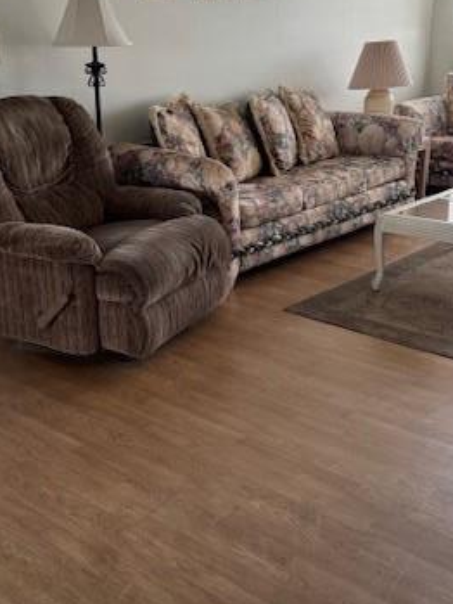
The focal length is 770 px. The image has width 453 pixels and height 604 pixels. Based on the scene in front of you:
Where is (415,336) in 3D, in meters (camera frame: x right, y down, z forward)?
(0.82, 0.15, 3.36)

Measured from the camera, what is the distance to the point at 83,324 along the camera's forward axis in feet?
9.77

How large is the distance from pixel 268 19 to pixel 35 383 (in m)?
3.34

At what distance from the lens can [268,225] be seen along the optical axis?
4.06 metres

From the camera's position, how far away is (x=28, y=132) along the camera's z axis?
3434mm

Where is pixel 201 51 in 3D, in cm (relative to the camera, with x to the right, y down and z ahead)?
(-16, -158, 475)

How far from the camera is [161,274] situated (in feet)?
9.69

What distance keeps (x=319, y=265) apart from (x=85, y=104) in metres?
1.59

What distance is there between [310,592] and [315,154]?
3.48m

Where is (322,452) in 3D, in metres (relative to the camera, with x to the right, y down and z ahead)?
(0.31, 0.48, 2.51)

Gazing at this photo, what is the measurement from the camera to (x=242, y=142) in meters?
4.46

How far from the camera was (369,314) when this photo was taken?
11.8 feet

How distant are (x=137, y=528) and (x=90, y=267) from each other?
111cm

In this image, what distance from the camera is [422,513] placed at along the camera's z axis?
2.20 m

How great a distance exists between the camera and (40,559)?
6.63 feet

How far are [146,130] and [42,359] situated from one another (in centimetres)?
185

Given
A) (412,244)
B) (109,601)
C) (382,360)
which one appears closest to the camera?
(109,601)

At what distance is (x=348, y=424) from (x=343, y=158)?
2.81m

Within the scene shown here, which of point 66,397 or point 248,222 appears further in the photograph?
point 248,222

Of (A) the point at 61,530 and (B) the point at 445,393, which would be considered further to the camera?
(B) the point at 445,393

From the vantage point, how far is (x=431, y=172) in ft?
19.3

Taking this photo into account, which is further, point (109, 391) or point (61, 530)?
point (109, 391)

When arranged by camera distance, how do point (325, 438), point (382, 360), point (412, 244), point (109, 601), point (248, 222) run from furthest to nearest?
point (412, 244), point (248, 222), point (382, 360), point (325, 438), point (109, 601)
